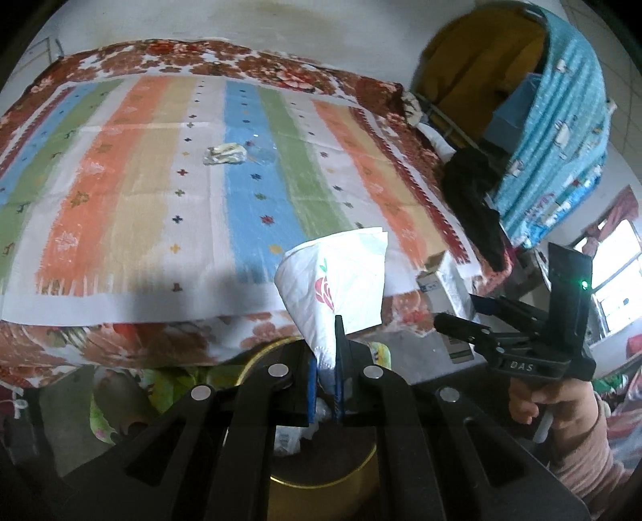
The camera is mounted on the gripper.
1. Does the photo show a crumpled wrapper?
Yes
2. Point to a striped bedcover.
(120, 192)
